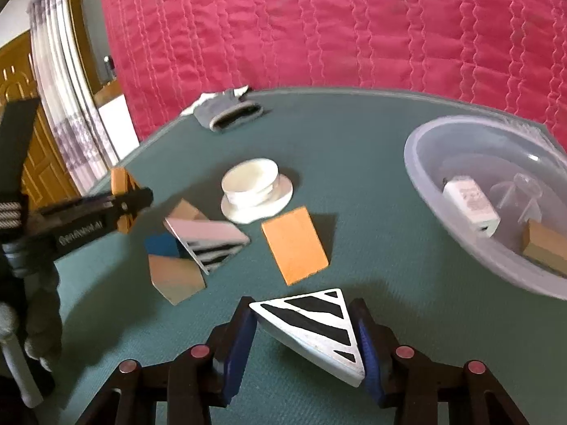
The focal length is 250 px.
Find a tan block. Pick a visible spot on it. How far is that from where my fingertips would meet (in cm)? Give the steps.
Where the fingertips would meet: at (302, 306), depth ~ 12.9 cm
Tan block: at (292, 236), depth ~ 15.3 cm
Ahead = object depth - fingertip depth = 15.3 - 12.9 = 2.4 cm
Right of the fingertips ~ -0.6 cm
Down from the fingertips ~ -3.7 cm
Distance = sqrt(ahead**2 + right**2 + down**2) = sqrt(2.4**2 + (-0.6)**2 + (-3.7)**2) = 4.5 cm
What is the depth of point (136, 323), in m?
0.15
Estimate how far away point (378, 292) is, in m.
0.14
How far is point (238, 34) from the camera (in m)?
0.40
